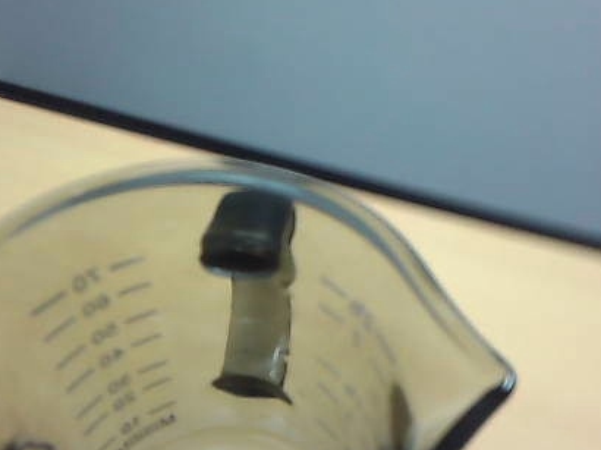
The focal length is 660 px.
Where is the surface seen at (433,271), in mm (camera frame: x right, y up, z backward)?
(101, -36, -513)

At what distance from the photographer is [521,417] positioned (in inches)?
15.81

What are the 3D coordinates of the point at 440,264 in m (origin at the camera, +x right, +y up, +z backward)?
(0.108, -0.030, -0.520)

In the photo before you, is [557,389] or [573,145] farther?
[573,145]

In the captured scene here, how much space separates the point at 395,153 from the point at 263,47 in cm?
41.5

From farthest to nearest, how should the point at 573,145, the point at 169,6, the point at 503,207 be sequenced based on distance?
the point at 169,6, the point at 503,207, the point at 573,145

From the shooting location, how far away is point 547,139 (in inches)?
55.22

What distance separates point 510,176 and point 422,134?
214 mm

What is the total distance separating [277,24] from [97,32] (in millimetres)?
649

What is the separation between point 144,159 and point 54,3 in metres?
1.567

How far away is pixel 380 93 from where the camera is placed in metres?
1.526

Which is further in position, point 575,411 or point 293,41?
point 293,41

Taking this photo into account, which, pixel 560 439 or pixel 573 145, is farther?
pixel 573 145

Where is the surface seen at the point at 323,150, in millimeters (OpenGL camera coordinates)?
(58, 191, -1692)

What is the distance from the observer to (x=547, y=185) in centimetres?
145.5

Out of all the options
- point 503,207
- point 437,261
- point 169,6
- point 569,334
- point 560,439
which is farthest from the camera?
point 169,6

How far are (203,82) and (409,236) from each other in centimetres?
135.0

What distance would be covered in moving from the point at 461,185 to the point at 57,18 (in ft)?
4.284

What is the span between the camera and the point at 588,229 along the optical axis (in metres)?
1.451

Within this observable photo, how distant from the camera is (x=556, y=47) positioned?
1.300 meters

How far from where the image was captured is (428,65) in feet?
4.715

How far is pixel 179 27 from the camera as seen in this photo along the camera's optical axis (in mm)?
1735

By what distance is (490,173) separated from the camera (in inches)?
59.16
